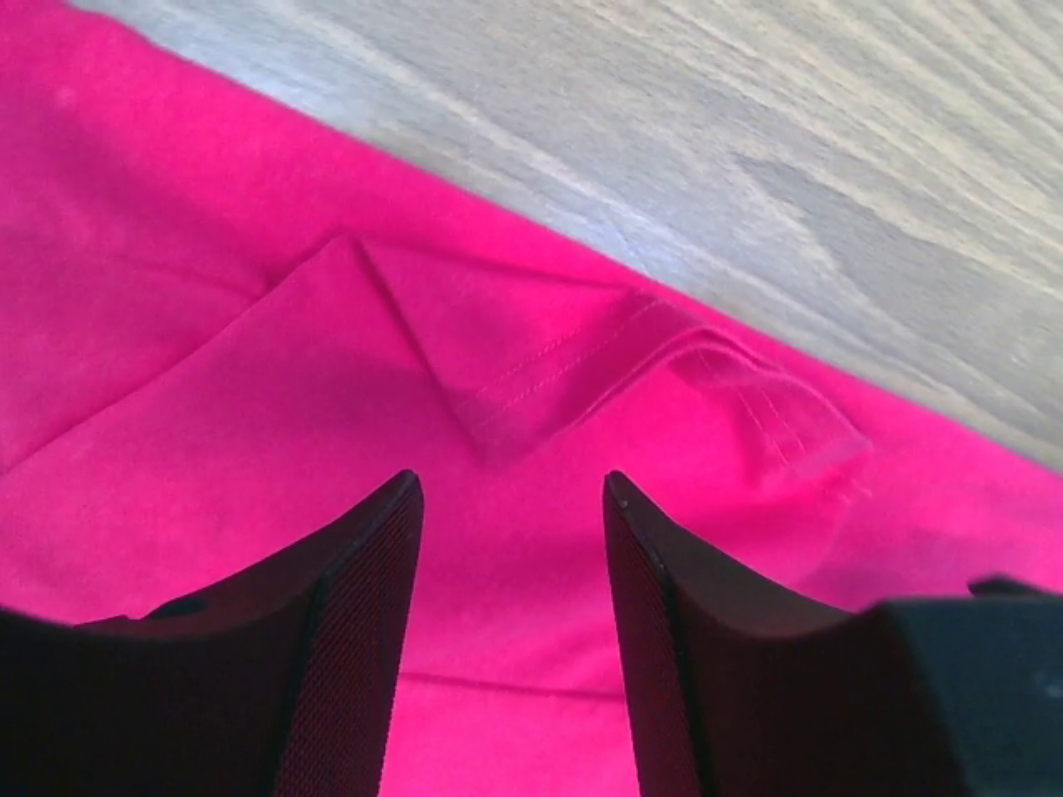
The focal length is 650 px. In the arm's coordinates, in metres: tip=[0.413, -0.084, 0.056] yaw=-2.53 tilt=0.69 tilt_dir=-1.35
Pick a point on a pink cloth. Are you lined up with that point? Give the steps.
Pink cloth: pixel (259, 316)
Going straight down, the gripper lands at: (475, 433)
Gap right in the picture ≈ -0.053 m
Gap up in the picture ≈ 0.036 m
Picture right, in the arm's axes = (cos(yaw), sin(yaw)) = (cos(-2.53), sin(-2.53)) = (-0.819, -0.574)
Picture up, in the arm's axes = (-sin(yaw), cos(yaw)) = (0.574, -0.819)
Move = gap right * picture right + gap up * picture up = -0.053 * (-0.819, -0.574) + 0.036 * (0.574, -0.819) = (0.064, 0.001) m
Target = tip + move = (0.413, -0.084) + (0.064, 0.001) = (0.477, -0.083) m
Length of the move = sqrt(0.064^2 + 0.001^2) = 0.064 m
Lined up (within 0.02 m)? 0.064 >= 0.02, so no
